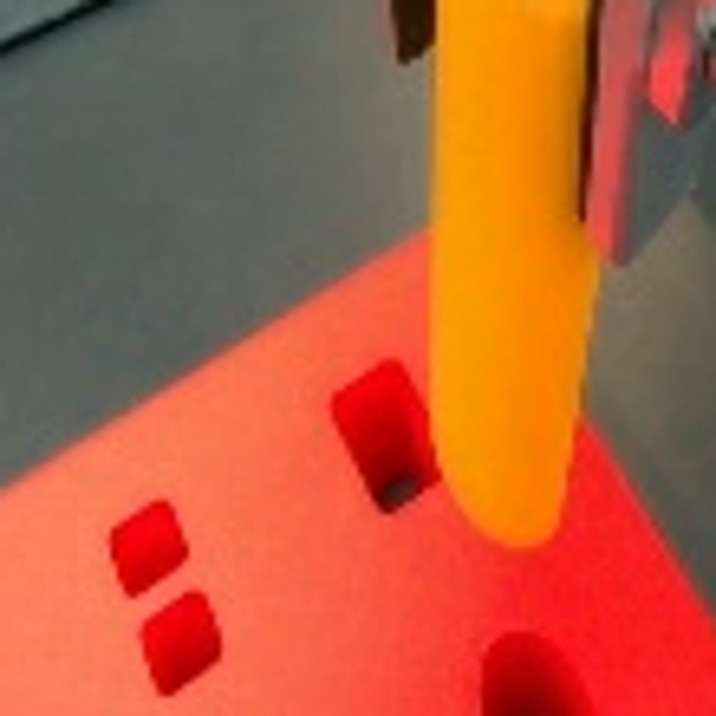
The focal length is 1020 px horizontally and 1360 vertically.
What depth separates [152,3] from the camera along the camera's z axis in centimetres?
47.5

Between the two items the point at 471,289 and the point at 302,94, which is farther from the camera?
the point at 302,94

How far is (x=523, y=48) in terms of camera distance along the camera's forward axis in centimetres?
13.0

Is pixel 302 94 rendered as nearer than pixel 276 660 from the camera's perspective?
No

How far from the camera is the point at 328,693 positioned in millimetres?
261

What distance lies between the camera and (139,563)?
300mm

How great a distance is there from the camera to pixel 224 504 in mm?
290

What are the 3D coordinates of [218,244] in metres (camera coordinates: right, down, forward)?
(-0.053, -0.033, 0.402)

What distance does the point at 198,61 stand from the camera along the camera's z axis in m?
0.452

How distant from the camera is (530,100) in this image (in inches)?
5.28

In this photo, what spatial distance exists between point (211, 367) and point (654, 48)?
217mm

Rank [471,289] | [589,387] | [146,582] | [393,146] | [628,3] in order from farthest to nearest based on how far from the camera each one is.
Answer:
[393,146] → [589,387] → [146,582] → [471,289] → [628,3]

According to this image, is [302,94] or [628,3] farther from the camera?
[302,94]

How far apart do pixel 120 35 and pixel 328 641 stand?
276 mm

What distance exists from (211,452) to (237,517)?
19mm

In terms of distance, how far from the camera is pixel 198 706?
0.264 metres

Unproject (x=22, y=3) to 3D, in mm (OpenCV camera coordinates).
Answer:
(-148, -119, 467)

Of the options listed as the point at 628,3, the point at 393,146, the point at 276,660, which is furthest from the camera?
the point at 393,146

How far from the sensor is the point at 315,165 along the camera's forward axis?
415mm

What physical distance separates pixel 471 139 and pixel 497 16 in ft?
0.057

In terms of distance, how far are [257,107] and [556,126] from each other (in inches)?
12.24

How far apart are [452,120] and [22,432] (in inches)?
10.37

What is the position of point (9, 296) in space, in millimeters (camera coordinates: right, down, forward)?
(-131, -18, 401)
